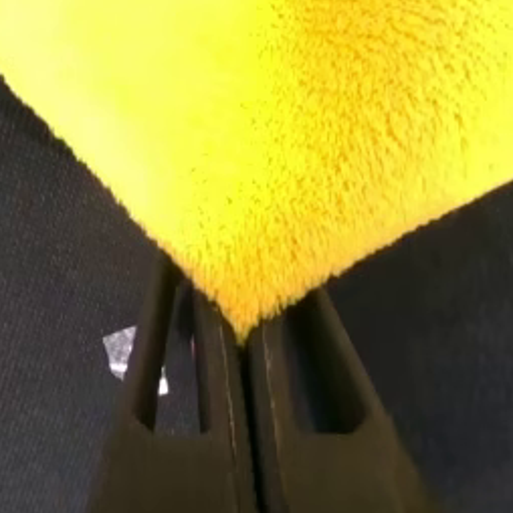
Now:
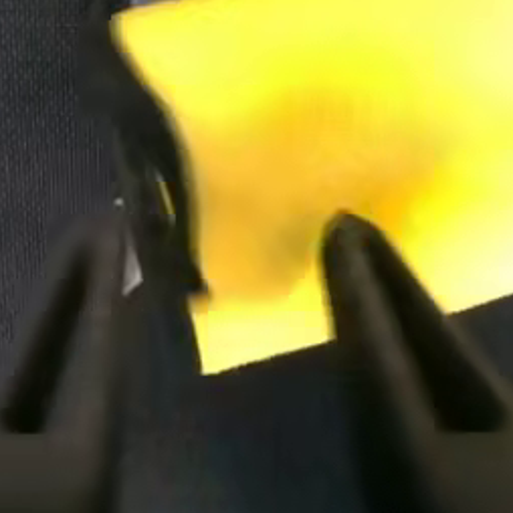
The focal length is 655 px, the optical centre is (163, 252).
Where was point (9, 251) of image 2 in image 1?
out of view
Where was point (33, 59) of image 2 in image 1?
out of view
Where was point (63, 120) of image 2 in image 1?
out of view
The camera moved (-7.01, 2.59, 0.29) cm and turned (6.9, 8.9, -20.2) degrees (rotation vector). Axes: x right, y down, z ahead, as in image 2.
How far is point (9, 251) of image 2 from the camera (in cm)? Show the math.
In image 1: out of view, so can't triangulate
Estimated depth ≈ 18.0 cm
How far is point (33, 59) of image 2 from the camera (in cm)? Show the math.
In image 1: out of view, so can't triangulate
Estimated depth ≈ 16.9 cm
